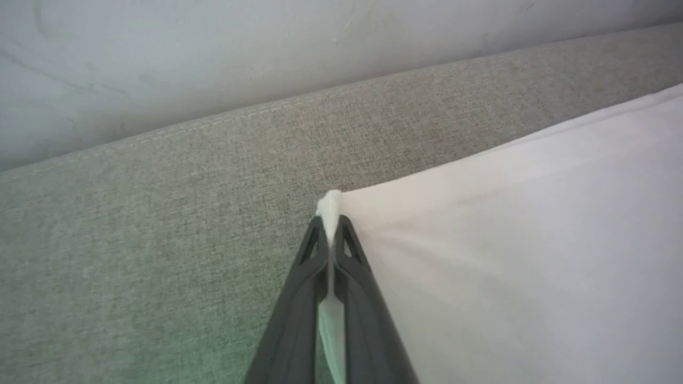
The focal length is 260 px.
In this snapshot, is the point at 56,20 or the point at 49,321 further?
the point at 56,20

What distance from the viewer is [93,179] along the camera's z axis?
4.87 inches

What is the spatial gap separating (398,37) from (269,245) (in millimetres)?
190

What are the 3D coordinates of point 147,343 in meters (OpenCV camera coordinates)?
(-0.075, 0.061, 0.099)

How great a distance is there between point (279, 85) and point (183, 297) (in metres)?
0.19

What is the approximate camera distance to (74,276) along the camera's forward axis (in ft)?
0.36

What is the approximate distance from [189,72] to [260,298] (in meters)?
0.18

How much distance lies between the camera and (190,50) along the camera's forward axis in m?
0.18

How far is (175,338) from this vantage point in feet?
0.32

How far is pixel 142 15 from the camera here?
147 mm

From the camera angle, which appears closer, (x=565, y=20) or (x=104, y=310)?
(x=104, y=310)

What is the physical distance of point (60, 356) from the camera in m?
0.10

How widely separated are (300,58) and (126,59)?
0.400 ft

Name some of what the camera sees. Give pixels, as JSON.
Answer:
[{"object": "garment", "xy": [533, 239]}]

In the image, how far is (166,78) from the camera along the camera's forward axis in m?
0.20

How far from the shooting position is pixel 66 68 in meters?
0.17

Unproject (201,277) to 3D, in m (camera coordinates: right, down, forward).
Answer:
(-0.055, 0.037, 0.105)

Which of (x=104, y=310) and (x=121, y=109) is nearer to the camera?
(x=104, y=310)
